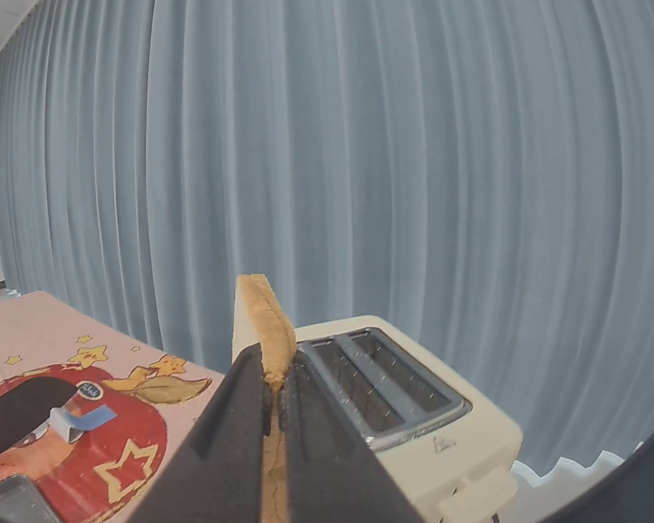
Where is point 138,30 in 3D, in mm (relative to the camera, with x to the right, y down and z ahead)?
(-830, -1022, 843)

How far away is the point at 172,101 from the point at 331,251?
33.20 inches

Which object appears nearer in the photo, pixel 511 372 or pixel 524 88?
pixel 524 88

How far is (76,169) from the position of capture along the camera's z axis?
3.870ft

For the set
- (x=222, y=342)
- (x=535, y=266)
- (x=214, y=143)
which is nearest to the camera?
(x=535, y=266)

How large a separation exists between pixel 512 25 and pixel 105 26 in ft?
5.971

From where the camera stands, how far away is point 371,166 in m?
0.786

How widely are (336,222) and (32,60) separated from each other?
2.756m

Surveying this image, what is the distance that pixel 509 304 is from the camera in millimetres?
806

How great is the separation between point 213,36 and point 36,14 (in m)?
2.412

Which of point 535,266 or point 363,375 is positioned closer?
point 363,375

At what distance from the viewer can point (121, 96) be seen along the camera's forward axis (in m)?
0.945

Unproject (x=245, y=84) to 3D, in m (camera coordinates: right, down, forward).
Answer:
(-0.257, -0.579, 0.802)

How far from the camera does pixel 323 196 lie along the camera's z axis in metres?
0.841

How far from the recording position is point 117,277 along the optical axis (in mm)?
1234

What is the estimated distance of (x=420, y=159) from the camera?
0.731 meters

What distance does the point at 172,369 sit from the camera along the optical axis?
0.461 meters

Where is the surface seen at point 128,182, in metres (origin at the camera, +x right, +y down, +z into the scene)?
(-0.869, -0.321, 1.042)

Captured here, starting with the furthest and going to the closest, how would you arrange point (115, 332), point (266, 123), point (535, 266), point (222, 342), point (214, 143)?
point (222, 342) > point (214, 143) > point (266, 123) > point (535, 266) > point (115, 332)

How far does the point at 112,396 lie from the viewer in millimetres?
365

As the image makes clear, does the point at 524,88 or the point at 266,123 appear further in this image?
the point at 266,123

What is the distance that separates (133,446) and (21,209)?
2.717 m

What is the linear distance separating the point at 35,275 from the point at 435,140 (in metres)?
2.902
